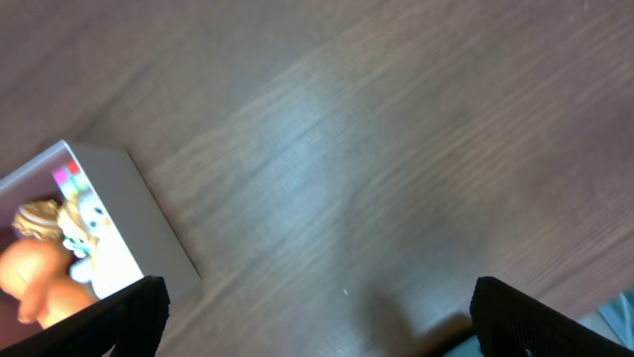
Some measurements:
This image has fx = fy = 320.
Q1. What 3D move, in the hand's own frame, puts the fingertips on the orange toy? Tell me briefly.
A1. 28.6cm to the left, 19.3cm down and 18.9cm forward, gripper frame.

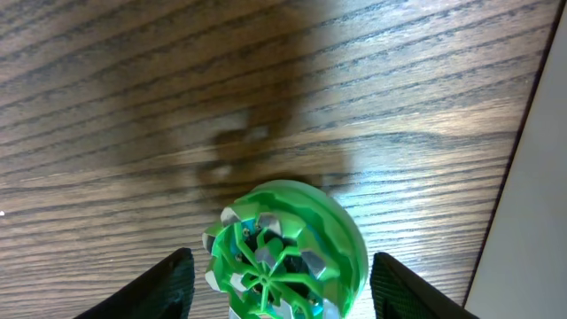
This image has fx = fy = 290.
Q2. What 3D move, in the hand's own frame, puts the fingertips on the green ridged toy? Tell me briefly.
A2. 0.1cm to the right, 1.0cm up and 0.2cm back, gripper frame.

